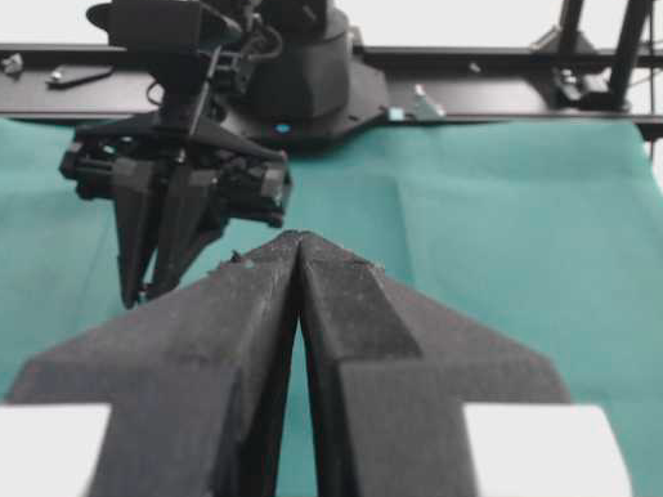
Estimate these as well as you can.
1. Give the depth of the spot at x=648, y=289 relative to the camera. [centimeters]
59.0
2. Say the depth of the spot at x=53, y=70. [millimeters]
838
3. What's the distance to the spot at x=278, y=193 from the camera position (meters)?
0.469
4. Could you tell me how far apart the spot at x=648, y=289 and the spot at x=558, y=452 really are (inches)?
22.6
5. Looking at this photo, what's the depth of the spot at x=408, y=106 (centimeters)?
80.1
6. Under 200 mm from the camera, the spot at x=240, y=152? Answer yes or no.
No.
